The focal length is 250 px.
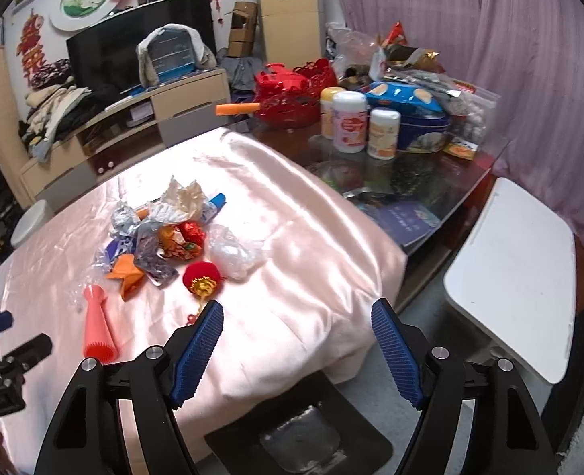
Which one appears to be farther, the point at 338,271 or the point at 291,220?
the point at 291,220

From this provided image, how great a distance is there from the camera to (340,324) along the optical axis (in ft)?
0.661

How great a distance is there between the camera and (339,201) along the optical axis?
0.275 meters

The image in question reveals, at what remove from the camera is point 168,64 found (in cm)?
112.0

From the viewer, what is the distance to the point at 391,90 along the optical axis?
0.332 meters

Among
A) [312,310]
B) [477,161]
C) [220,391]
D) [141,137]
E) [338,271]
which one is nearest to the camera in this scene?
[220,391]

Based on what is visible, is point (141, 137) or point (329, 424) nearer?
point (329, 424)

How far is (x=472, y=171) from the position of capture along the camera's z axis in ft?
1.211

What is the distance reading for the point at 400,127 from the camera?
0.372 meters

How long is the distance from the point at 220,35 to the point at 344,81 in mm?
1665

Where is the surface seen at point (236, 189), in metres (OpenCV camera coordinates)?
(-0.080, -0.068, 0.344)

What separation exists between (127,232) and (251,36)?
181.7 centimetres

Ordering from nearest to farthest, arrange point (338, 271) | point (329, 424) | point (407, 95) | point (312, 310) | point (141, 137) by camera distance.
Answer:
point (312, 310), point (338, 271), point (329, 424), point (407, 95), point (141, 137)

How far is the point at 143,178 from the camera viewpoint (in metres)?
0.416

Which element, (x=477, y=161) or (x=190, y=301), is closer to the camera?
(x=190, y=301)

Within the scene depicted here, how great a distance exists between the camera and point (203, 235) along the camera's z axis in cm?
25.1

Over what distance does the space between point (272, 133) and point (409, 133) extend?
278mm

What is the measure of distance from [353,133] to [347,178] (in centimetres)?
9.1

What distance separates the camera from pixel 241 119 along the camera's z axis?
142.1cm

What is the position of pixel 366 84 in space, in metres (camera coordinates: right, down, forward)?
(0.153, -0.316, 0.425)

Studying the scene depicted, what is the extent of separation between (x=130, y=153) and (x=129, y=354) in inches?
63.00

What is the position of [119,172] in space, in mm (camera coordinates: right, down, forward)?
(-1076, -411, 1234)

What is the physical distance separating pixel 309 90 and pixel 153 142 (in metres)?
1.401
